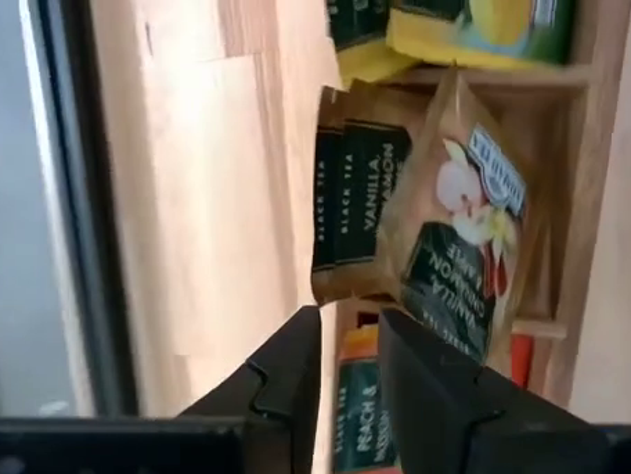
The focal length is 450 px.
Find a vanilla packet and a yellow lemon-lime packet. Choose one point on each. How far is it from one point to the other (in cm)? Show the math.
Vanilla packet: at (372, 117), depth ≈ 13.7 cm
Yellow lemon-lime packet: at (370, 61), depth ≈ 13.2 cm
Offset across the image ≈ 1.5 cm
Depth offset = 13.7 − 13.2 = 0.5 cm
Distance = √(offset across the image² + depth offset²) = √(1.5² + 0.5²) = 1.6 cm
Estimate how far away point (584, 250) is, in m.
0.137
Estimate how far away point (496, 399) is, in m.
0.064
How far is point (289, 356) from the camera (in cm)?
7.7
